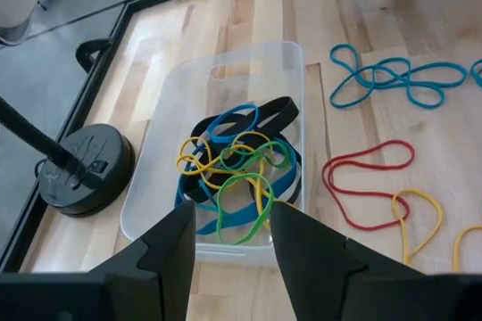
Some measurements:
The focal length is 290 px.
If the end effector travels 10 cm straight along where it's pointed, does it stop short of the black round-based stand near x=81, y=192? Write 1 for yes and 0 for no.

1

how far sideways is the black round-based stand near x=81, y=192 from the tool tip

15.8 cm left.

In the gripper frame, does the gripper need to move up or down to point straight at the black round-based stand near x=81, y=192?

Down.

